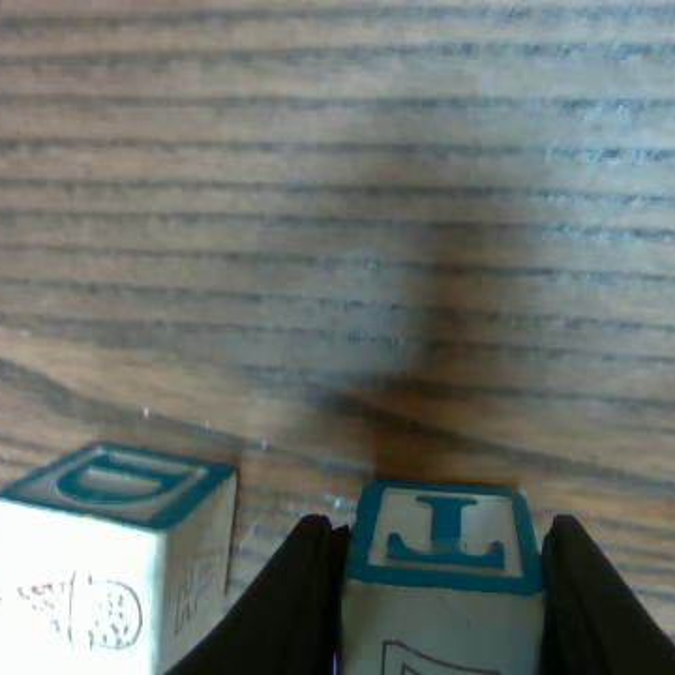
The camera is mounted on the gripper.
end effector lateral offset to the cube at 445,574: 0.004 m to the right.
